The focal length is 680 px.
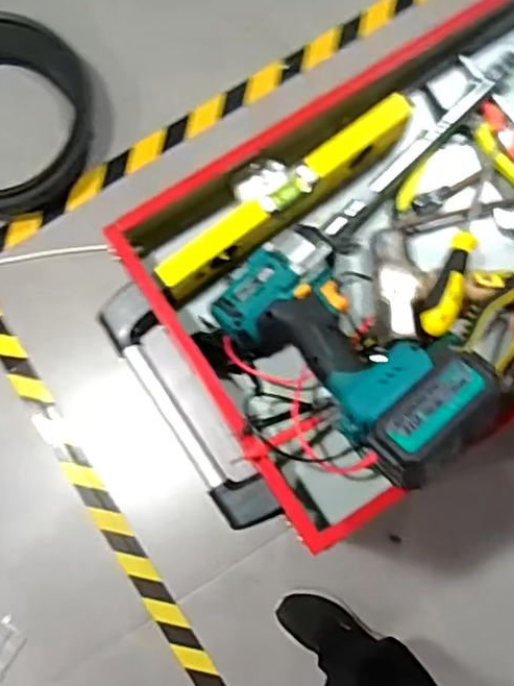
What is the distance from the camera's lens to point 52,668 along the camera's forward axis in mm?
1234

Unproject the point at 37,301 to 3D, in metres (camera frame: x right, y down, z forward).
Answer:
(-0.414, -0.068, 1.347)

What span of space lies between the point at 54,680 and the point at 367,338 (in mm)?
981

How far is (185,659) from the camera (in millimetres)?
1216

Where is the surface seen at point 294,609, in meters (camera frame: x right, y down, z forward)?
(0.071, 0.489, 1.194)

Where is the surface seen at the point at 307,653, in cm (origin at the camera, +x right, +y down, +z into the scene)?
(9.1, 55.3, 115.3)

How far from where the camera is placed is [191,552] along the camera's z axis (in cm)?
126.1

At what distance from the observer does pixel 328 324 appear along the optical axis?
609 mm

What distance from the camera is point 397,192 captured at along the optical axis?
2.303 ft

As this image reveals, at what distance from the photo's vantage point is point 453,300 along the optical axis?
62.1 centimetres

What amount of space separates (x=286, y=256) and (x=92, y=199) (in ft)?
2.97

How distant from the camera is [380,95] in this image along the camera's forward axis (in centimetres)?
67.9

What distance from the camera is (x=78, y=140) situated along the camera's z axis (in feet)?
4.65

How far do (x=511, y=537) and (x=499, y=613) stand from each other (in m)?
0.14

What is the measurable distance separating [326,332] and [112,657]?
0.93 m

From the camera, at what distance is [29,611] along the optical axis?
1253 millimetres

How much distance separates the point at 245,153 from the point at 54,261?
76.5cm
